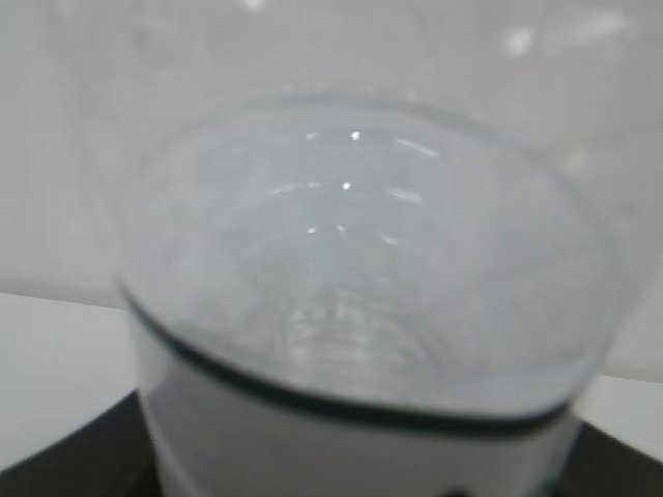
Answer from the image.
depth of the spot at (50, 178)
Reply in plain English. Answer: It's roughly 40.2 centimeters from the lens.
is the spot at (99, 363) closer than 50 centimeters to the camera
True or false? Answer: true
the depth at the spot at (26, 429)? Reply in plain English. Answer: 33.6 centimeters or so.
